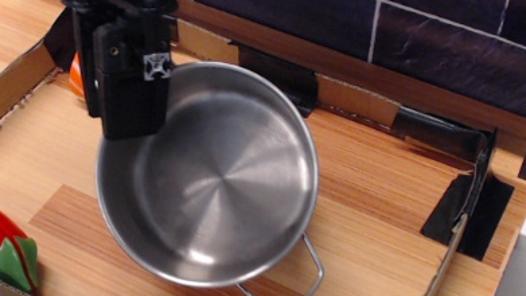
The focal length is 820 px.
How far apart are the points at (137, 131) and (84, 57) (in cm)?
4.3
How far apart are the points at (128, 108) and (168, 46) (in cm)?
3.3
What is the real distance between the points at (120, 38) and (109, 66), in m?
0.012
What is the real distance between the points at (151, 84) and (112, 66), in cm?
2.5
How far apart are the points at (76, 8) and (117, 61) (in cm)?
4.9
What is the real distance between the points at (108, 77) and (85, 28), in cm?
4.2
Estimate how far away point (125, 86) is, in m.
0.340
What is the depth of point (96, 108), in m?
0.375
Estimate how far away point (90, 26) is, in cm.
35.7
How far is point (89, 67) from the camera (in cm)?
36.6
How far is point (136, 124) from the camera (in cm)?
34.9
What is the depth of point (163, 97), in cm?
34.2
